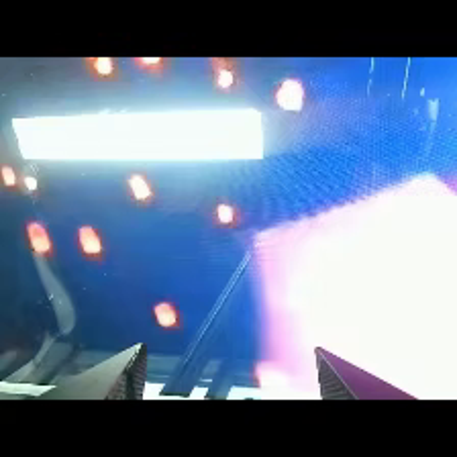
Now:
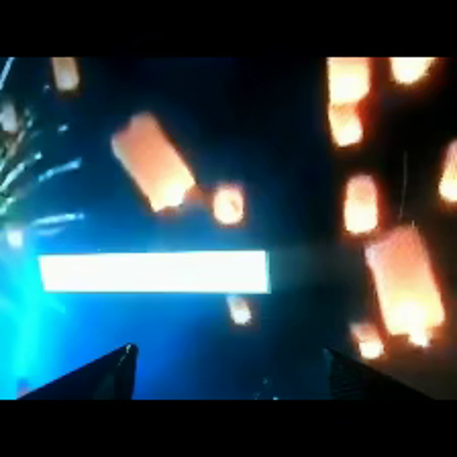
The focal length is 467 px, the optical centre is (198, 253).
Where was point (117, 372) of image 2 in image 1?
on the gripper
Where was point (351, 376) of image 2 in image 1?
on the gripper
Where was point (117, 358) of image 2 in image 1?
on the gripper
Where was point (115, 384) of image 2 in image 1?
on the gripper
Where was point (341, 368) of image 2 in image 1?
on the gripper
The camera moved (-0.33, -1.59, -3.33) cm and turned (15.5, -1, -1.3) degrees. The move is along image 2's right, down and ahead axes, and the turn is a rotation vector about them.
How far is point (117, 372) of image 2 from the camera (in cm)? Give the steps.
In image 1: it moves with the camera, so can't triangulate
Depth by eye ≈ 14.4 cm
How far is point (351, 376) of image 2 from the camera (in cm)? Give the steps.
In image 1: it moves with the camera, so can't triangulate
Depth by eye ≈ 13.7 cm
